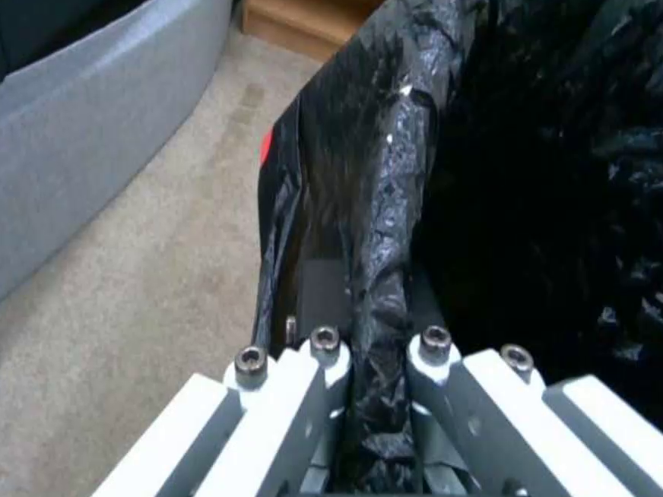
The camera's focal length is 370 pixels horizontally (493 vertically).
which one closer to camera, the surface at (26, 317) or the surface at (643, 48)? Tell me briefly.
The surface at (643, 48), it seems.
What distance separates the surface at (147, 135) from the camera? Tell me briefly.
Roughly 25.2 inches.
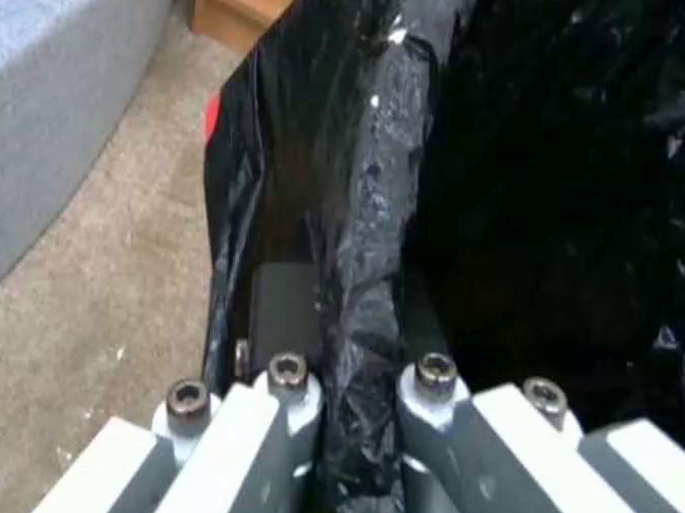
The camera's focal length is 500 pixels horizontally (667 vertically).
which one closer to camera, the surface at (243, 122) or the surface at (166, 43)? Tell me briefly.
The surface at (243, 122), it seems.
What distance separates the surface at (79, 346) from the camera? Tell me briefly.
Roughly 17.0 inches.
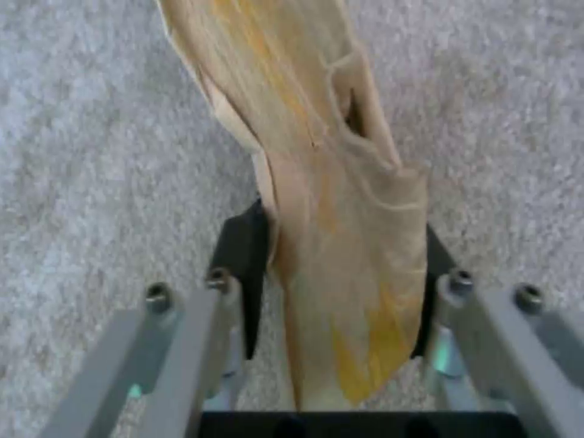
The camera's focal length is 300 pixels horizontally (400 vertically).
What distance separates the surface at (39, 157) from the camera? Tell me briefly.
Roughly 4.9 inches.
